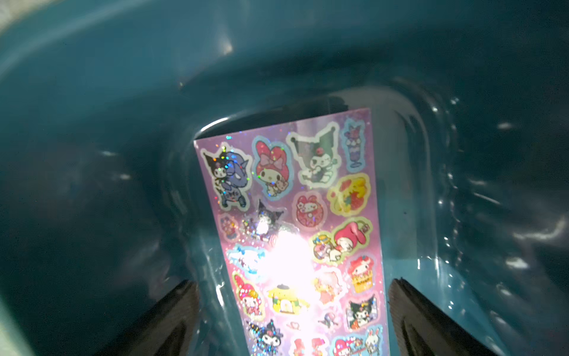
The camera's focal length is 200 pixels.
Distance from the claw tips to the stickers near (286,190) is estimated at 4.4 cm.
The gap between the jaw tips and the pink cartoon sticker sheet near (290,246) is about 2.1 cm.
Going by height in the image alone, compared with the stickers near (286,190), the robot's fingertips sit lower.
